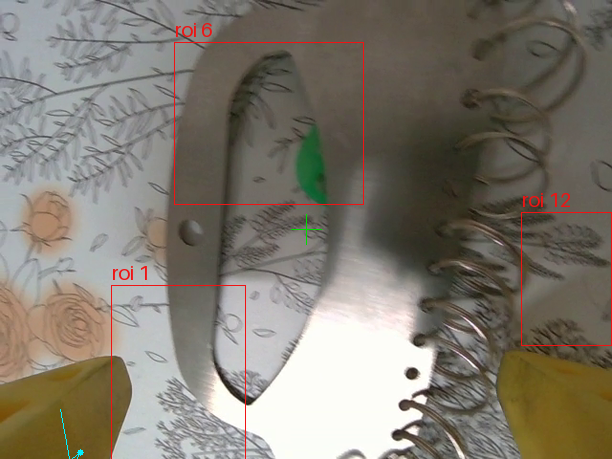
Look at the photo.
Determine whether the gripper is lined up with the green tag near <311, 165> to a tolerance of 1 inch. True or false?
False

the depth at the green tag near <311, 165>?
4.0 inches

